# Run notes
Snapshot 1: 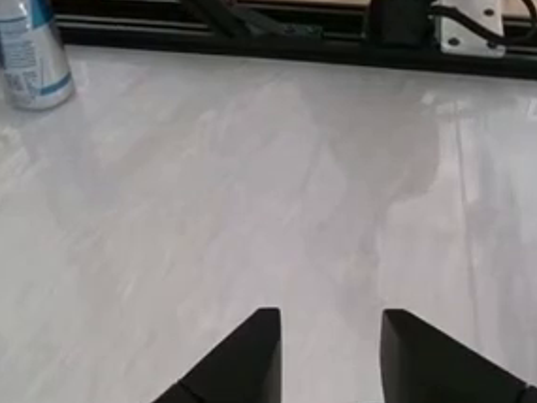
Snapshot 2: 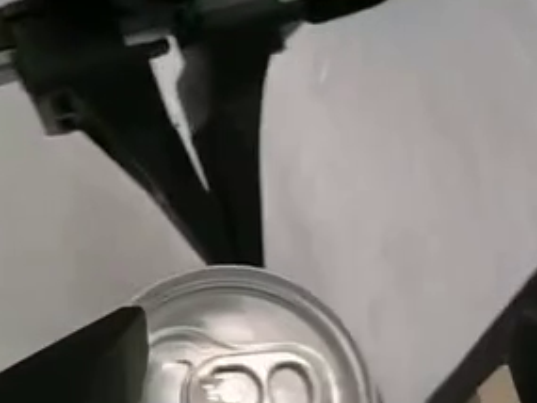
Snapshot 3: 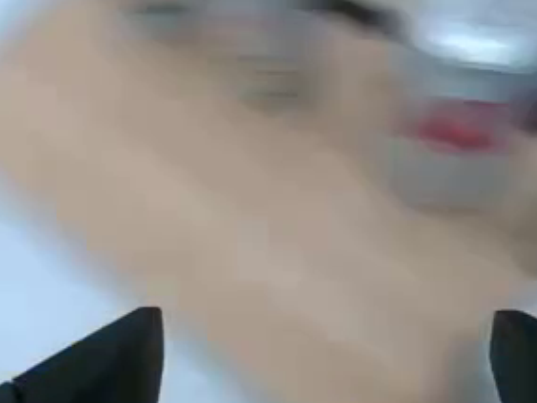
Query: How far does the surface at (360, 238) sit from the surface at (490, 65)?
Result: 12.9 centimeters
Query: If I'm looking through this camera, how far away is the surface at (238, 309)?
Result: 30.8 centimeters
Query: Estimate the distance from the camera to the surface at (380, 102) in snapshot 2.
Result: 34.3 centimeters
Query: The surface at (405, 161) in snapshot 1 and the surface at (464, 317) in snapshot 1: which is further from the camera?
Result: the surface at (405, 161) in snapshot 1
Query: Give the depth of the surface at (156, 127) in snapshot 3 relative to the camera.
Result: 35.1 centimeters
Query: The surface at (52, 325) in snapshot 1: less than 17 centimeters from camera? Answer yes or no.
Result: no
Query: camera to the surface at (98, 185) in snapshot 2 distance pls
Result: 29.1 centimeters
